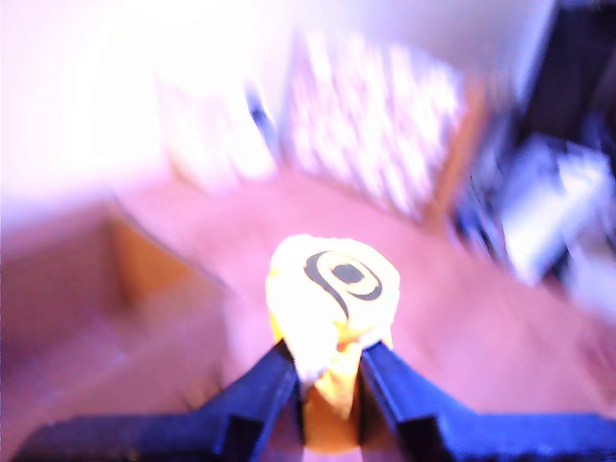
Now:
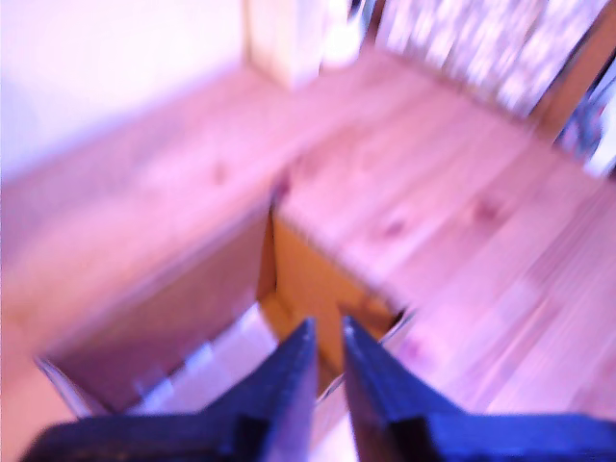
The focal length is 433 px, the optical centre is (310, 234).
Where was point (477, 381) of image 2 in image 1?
hidden
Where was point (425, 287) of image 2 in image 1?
hidden
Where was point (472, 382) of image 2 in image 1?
hidden
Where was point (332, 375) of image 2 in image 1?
hidden
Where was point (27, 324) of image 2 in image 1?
out of view
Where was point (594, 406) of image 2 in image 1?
hidden
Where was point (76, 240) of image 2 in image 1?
out of view
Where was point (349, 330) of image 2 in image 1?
on the gripper
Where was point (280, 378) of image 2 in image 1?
on the gripper
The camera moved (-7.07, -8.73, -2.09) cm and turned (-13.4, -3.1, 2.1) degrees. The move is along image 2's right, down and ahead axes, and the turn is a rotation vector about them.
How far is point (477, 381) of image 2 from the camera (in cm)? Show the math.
In image 1: hidden, so can't triangulate
Depth by eye ≈ 41.3 cm
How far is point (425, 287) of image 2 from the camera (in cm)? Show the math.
In image 1: hidden, so can't triangulate
Depth by eye ≈ 48.1 cm
